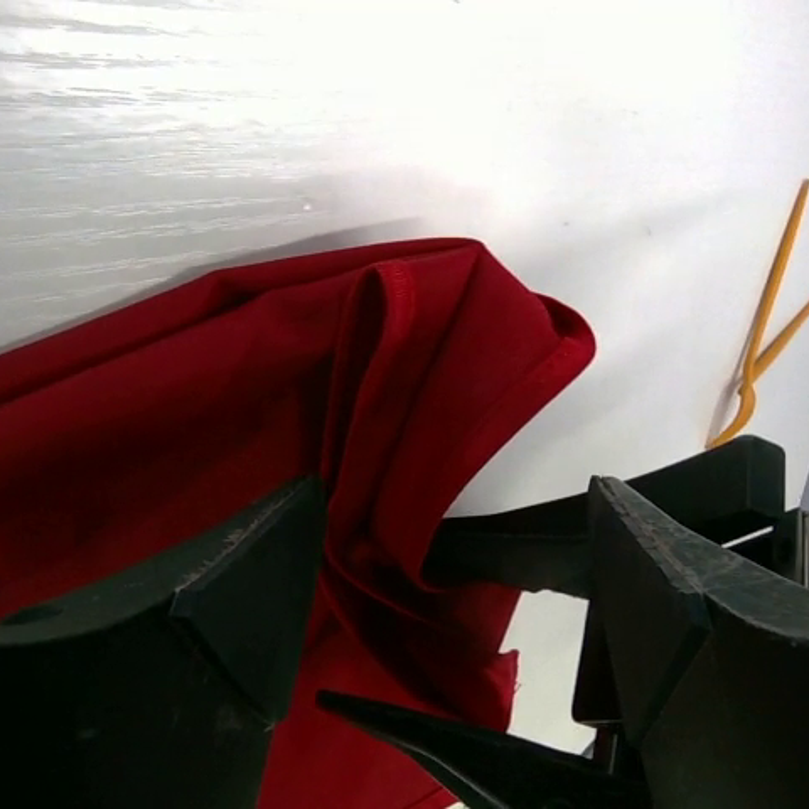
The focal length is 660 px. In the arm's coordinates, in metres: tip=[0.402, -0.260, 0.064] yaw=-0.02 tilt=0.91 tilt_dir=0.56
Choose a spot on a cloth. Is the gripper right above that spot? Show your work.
Cloth: at (373, 369)
Spot straight below the gripper: (365, 441)
Error right in the image ≈ 0.000 m
Error up in the image ≈ 0.021 m
Image right, in the arm's axes = (cos(yaw), sin(yaw)) = (cos(-0.02), sin(-0.02)) = (1.000, -0.020)
Image up, in the arm's axes = (-sin(yaw), cos(yaw)) = (0.020, 1.000)
Move = error right * image right + error up * image up = 0.000 * (1.000, -0.020) + 0.021 * (0.020, 1.000) = (0.000, 0.021) m
Goal = tip + move = (0.402, -0.260) + (0.000, 0.021) = (0.402, -0.239) m
Distance to move = sqrt(0.000^2 + 0.021^2) = 0.021 m
Lined up (within 0.02 m)? 0.021 >= 0.02, so no
